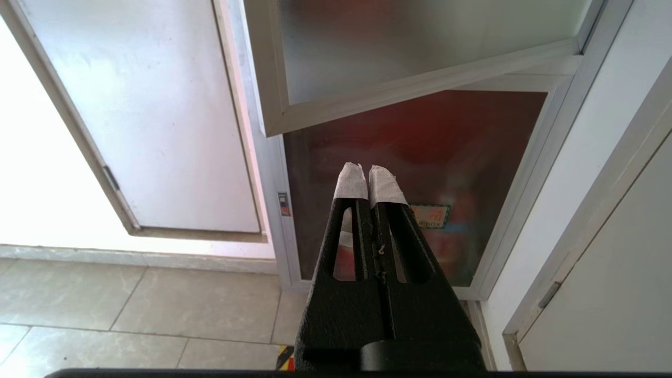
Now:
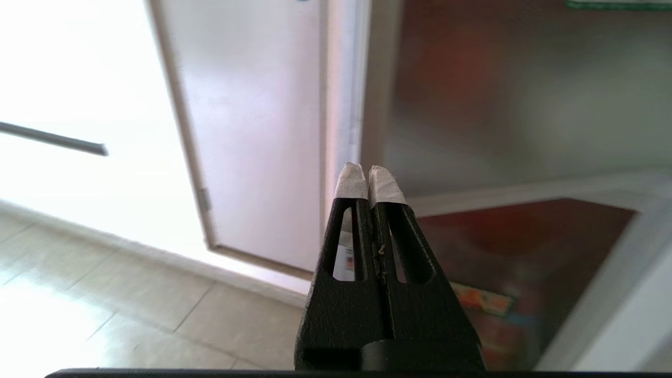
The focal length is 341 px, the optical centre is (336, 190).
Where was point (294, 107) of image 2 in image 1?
[187, 48]
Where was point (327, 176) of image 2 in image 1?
[243, 122]
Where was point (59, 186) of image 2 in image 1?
out of view
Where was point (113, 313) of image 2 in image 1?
[28, 329]
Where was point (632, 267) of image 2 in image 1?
[546, 150]
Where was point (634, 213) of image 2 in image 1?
[545, 95]
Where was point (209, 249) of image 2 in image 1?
[131, 233]
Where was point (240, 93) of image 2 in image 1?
[117, 40]
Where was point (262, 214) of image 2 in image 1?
[181, 182]
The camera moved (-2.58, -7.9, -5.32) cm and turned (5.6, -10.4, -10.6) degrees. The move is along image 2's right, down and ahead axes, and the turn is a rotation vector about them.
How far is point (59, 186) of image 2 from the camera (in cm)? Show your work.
Match in image 1: out of view, so can't triangulate
Depth ≈ 162.5 cm
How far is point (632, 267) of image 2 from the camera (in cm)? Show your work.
Match in image 1: (546, 150)
Lens distortion: small
Without the rotation = (546, 150) rotated by (-5.6, 10.4, 10.6) degrees = (644, 231)
Shift in y = 231 − 267 = -36 px
Pixels from centre = 231 − 190 = 41 px
Depth = (focal length × move down − pixels from centre × move ahead) ÷ shift = (341 × (-7.9) − 41 × (-5.32)) ÷ (-36) = (-2693.9 − (-218.12)) ÷ (-36) = -2475.78 ÷ (-36) = 68.8 cm
